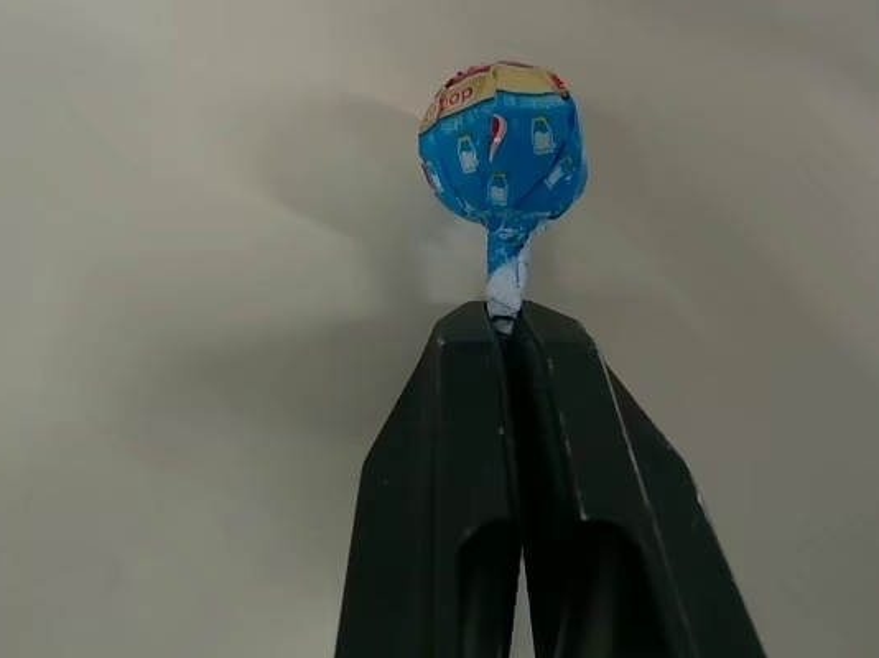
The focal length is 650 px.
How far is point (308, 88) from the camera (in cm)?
10.9
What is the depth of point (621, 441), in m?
0.064
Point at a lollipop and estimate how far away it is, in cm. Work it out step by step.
Position in the image: (499, 140)
Endpoints: (457, 213), (583, 155)
Apparent size = √((583 − 457)² + (213 − 155)²) = 139 px
True size ≈ 2.0 cm
Distance = focal length × true size ÷ apparent size = 650 × 2.0 ÷ 139 = 9.4 cm
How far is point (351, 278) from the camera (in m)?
0.104
